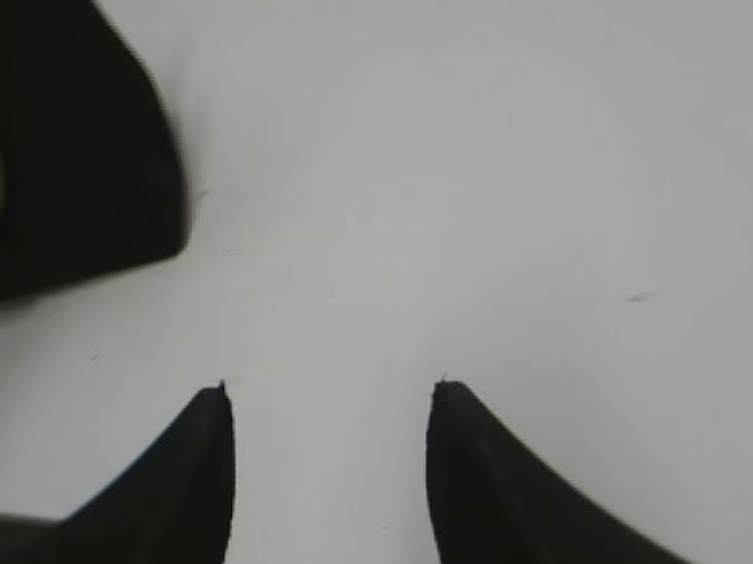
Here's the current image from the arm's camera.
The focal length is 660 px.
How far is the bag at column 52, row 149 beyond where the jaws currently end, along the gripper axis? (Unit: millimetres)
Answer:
~283 mm
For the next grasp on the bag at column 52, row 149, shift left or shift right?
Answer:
left
